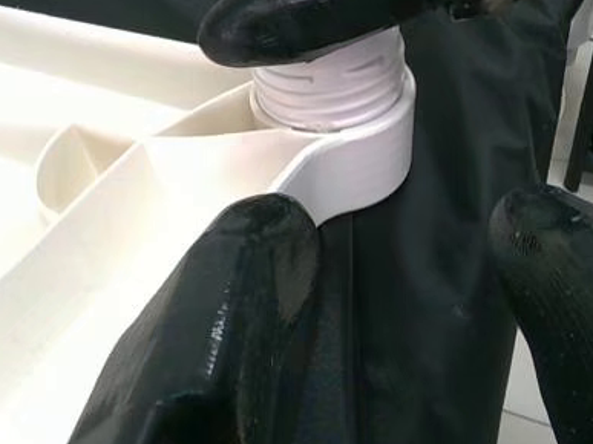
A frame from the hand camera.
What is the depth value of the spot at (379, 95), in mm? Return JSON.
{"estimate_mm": 191}
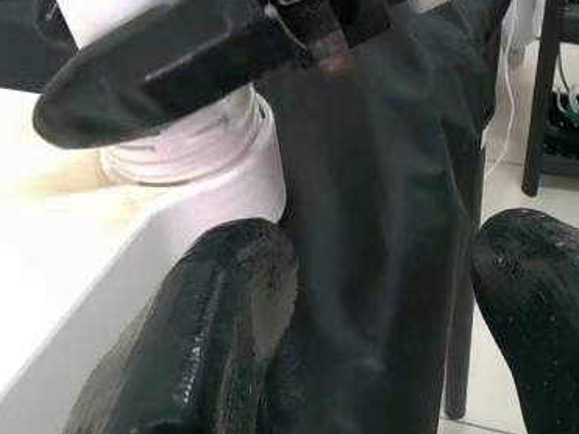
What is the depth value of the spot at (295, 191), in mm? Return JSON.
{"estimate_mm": 234}
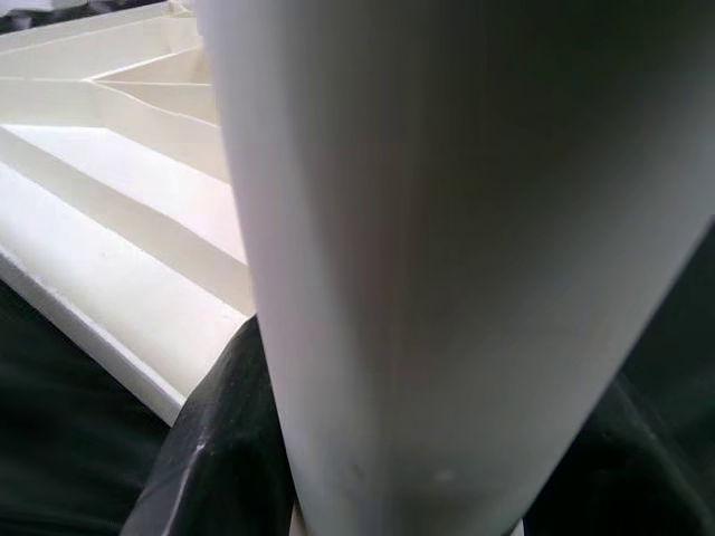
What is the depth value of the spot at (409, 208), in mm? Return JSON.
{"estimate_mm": 48}
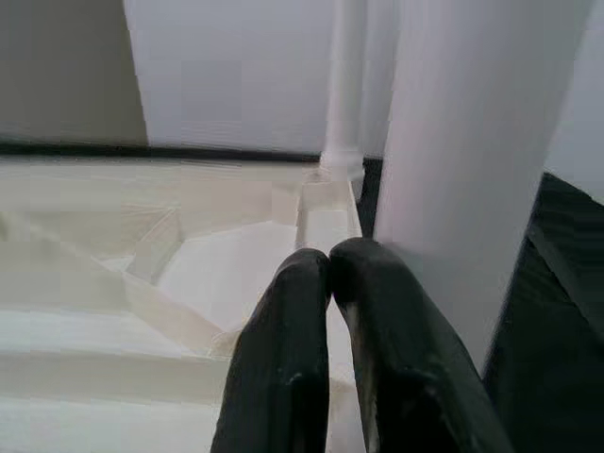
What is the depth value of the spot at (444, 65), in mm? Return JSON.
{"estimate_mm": 76}
